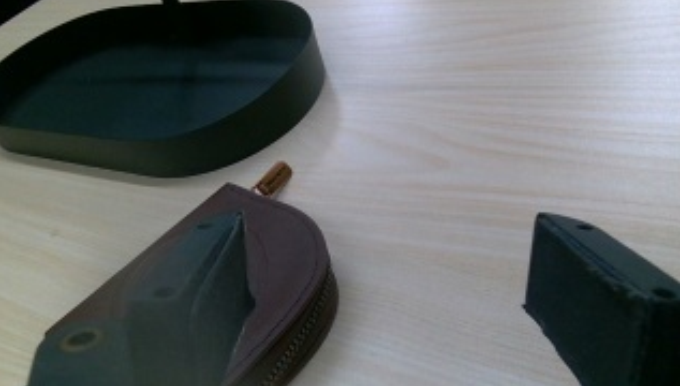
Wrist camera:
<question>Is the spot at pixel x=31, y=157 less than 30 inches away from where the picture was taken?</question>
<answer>yes</answer>
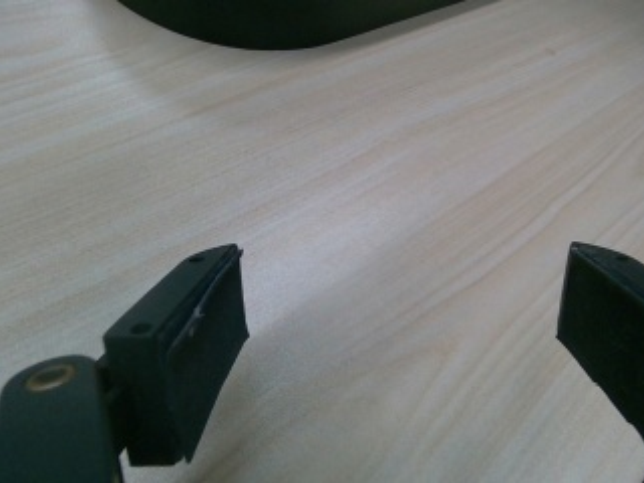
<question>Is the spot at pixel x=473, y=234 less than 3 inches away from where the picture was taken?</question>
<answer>no</answer>
